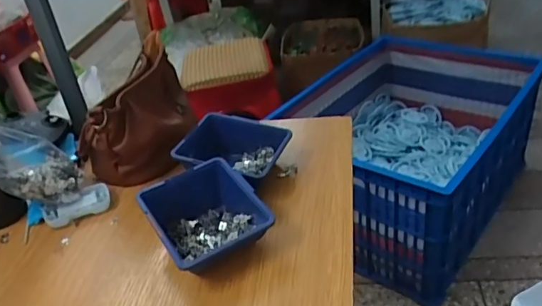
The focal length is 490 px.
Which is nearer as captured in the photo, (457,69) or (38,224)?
(38,224)

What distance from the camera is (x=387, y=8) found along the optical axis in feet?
6.416

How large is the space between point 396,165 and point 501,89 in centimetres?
43.8

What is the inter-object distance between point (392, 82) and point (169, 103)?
47.38 inches

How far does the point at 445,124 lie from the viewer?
1.726 metres

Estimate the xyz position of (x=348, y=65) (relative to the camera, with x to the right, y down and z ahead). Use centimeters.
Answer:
(26.5, -29.9, 165.5)

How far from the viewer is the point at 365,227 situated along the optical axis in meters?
1.288

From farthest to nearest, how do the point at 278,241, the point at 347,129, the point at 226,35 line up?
1. the point at 226,35
2. the point at 347,129
3. the point at 278,241

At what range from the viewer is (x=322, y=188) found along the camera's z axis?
0.658 metres

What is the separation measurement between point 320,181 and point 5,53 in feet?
5.781

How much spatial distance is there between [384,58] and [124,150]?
4.243ft

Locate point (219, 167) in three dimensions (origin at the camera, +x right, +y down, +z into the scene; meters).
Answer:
(-0.067, 0.018, 0.626)

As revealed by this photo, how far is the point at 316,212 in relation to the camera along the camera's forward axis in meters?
0.614

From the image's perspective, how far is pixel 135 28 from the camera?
8.585ft

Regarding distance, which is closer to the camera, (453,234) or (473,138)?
(453,234)

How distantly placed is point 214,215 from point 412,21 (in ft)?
4.847

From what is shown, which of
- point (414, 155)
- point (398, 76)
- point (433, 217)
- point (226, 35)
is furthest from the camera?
point (226, 35)

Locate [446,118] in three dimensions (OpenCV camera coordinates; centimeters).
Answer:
(64.3, -12.8, 176.7)

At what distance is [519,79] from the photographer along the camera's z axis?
1497 mm

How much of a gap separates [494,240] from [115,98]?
121.0 cm

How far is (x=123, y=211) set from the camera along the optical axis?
66.5cm

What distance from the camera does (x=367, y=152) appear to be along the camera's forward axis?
1.590 metres

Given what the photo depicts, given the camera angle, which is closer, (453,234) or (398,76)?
(453,234)
